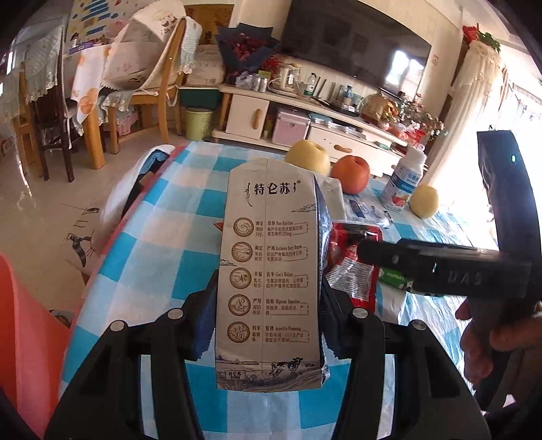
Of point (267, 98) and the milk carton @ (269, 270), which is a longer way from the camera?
Point (267, 98)
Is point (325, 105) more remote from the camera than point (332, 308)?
Yes
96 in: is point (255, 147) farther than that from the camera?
No
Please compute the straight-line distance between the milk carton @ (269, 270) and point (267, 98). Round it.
~53 in
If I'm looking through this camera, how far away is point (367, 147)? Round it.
~54 in
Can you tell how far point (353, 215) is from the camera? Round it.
~12 in
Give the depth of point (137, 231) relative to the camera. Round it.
~8 in
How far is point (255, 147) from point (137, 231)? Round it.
~54 in
